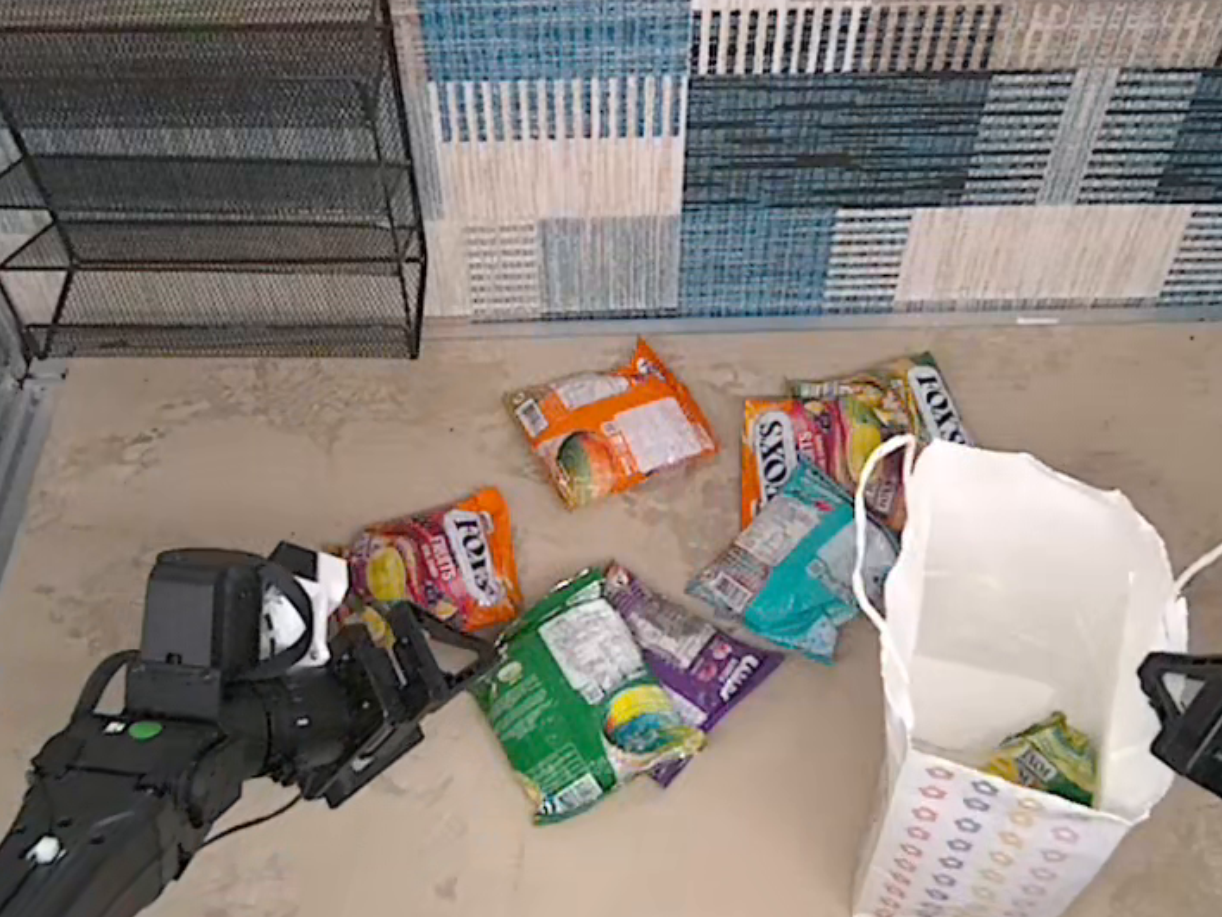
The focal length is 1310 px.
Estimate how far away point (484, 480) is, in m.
1.145
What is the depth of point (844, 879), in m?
0.864
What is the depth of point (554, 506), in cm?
109.8
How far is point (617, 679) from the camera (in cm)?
93.7
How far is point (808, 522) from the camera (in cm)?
103.7
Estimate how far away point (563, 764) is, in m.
0.915
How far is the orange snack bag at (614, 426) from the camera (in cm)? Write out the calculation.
Endpoints: (540, 457), (687, 394)
Actual size: about 14.3 cm
Size in pixels = sqrt((687 - 540)^2 + (457 - 394)^2) = 160 px
Distance = focal length * actual size / size in pixels = 1310 * 14.3 / 160 = 117.1 cm
